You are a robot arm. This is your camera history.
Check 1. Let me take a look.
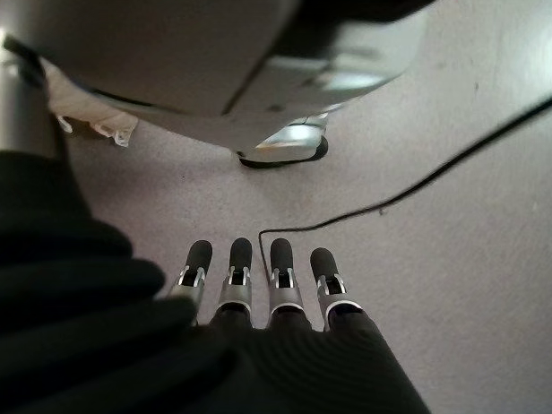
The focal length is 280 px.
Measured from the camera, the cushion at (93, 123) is 579 mm away.
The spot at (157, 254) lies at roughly 659 mm from the camera.
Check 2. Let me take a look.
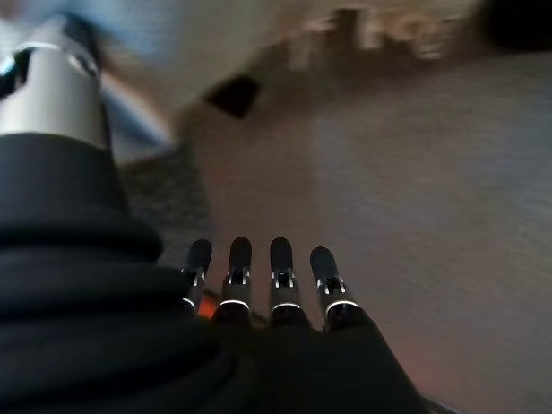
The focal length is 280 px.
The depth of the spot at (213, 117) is 487 mm.
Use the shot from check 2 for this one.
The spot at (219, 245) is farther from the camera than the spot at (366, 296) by 126 mm.
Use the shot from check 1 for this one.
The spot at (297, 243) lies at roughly 675 mm from the camera.
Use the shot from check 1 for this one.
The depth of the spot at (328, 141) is 636 mm.
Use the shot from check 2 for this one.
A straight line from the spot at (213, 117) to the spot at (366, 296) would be 422 mm long.
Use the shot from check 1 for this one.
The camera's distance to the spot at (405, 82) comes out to 620 mm.
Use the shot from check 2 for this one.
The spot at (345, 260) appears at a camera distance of 519 mm.
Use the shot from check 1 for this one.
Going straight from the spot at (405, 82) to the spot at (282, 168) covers 314 mm.
